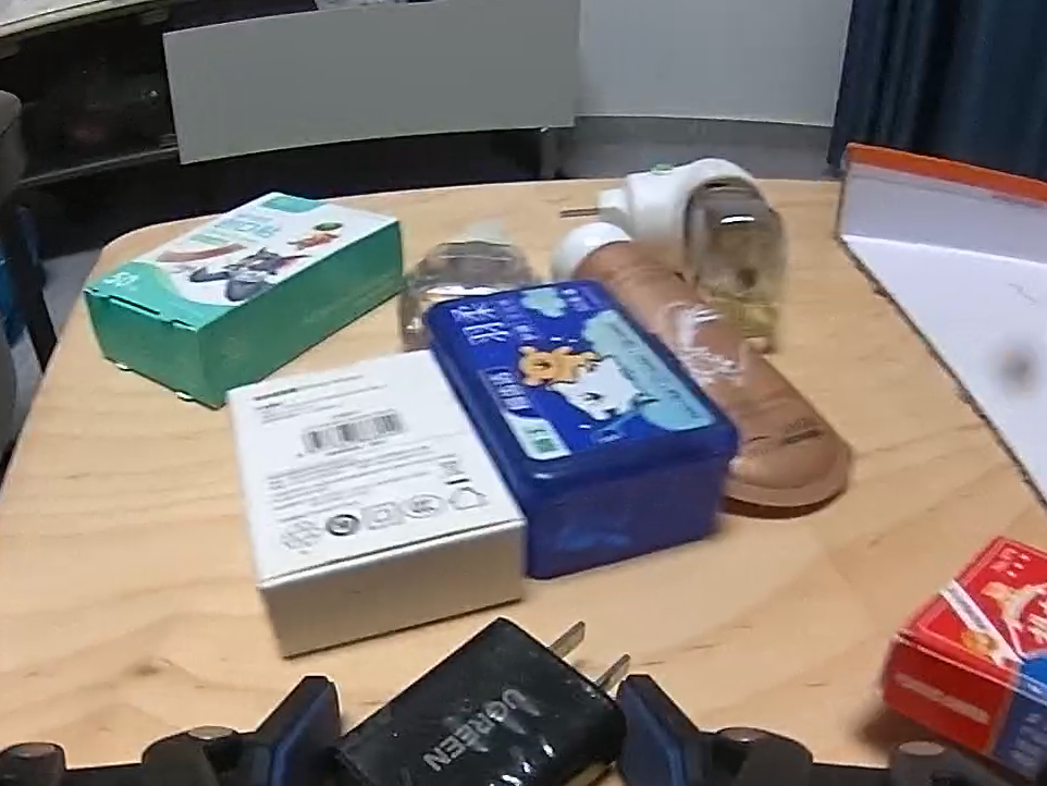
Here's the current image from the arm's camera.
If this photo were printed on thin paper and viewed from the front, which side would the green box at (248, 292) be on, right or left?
left

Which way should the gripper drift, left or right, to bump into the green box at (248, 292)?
left

